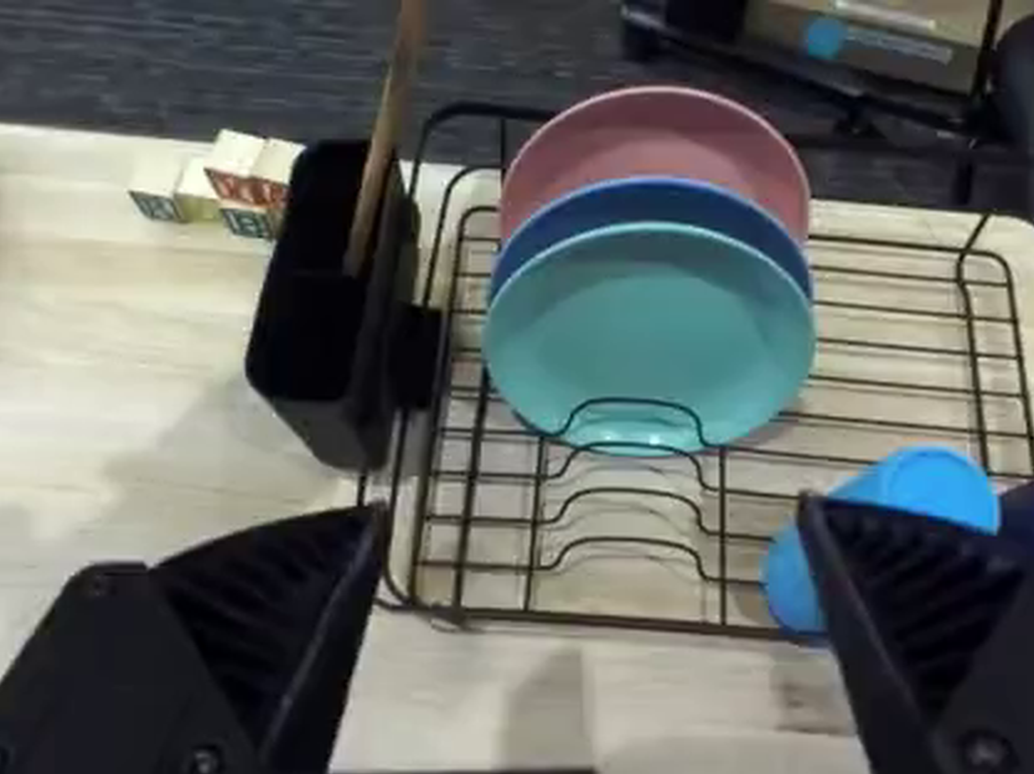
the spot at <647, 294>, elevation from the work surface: 106 mm
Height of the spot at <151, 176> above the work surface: 30 mm
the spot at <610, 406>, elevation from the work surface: 29 mm
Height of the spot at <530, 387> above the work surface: 48 mm
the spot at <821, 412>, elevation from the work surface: 0 mm
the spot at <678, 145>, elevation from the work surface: 130 mm
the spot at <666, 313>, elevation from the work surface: 95 mm
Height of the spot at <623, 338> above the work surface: 75 mm
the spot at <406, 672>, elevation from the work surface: 0 mm
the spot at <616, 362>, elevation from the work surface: 56 mm
